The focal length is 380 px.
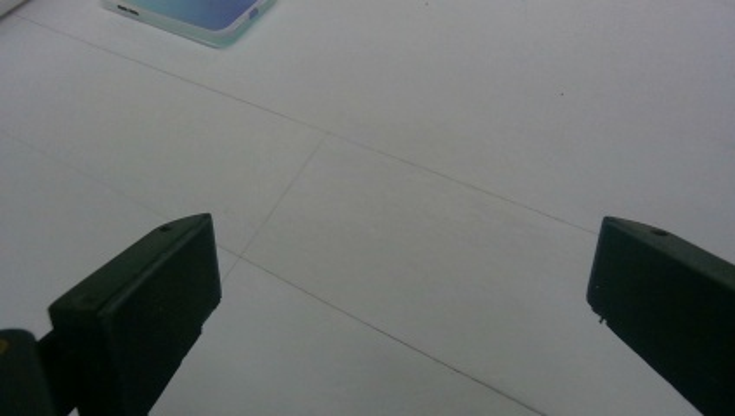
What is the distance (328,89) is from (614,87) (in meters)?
0.185

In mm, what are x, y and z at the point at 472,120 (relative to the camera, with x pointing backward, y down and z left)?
(-235, -54, -66)

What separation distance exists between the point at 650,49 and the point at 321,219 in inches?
9.73

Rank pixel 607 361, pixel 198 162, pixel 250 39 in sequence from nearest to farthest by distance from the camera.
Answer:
pixel 607 361, pixel 198 162, pixel 250 39

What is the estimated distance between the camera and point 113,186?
9.07 inches

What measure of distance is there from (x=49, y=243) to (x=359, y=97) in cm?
20.3

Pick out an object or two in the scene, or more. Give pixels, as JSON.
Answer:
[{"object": "phone", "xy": [186, 16]}]

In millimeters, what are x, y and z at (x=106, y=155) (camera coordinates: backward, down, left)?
(-243, -34, 169)

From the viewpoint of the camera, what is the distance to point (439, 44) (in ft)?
0.886

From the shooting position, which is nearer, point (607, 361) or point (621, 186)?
point (607, 361)

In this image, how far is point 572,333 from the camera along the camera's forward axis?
17.2cm

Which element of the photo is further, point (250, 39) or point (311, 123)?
point (250, 39)

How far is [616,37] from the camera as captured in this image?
0.260m

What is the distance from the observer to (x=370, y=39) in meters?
0.278

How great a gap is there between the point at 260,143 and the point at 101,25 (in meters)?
0.201

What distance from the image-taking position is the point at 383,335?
0.585 feet

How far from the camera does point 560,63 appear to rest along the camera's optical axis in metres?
0.252

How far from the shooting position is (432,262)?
0.194m
